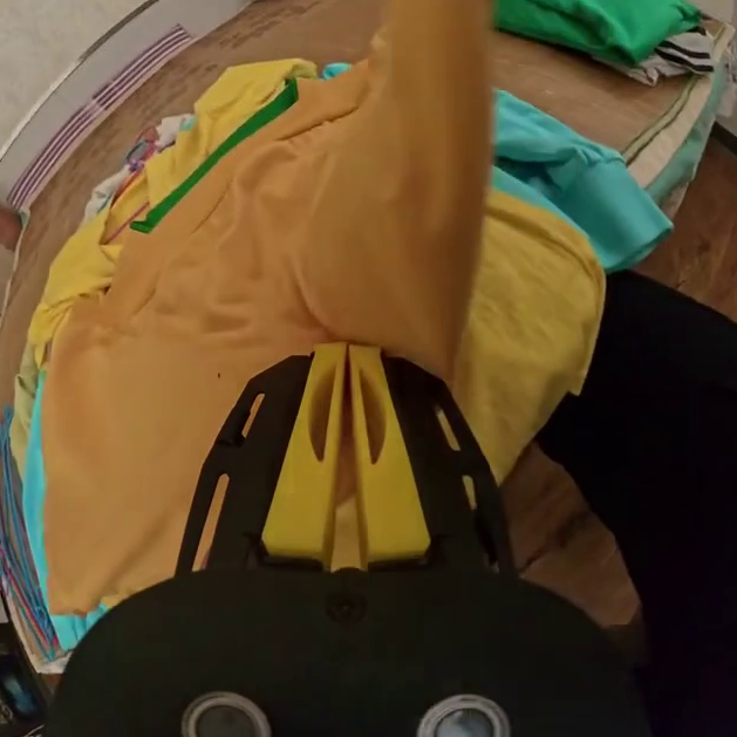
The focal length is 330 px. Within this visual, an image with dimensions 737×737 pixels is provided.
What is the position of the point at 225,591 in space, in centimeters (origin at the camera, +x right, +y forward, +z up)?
(-2.5, 4.8, -4.0)

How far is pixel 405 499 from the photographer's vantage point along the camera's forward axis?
2.84 inches

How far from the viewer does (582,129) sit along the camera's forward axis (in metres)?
0.255

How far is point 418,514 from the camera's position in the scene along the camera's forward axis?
2.73 inches

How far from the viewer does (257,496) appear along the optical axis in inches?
2.77

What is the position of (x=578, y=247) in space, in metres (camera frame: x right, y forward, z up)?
(0.119, 0.157, 0.066)

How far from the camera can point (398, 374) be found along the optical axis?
10.7 cm

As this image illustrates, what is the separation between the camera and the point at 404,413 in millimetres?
93

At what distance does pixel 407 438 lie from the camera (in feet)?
0.281

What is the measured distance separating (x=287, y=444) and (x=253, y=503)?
0.72 inches

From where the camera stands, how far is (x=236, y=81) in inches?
12.03

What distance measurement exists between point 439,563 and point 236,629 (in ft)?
0.137

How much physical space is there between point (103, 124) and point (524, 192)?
1763 millimetres

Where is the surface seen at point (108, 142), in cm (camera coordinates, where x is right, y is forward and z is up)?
(-91.1, 75.6, 78.3)

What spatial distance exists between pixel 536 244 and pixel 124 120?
1443mm

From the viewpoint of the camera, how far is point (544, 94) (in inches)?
11.27

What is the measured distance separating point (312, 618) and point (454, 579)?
0.084ft

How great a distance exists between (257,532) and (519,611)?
0.178 feet
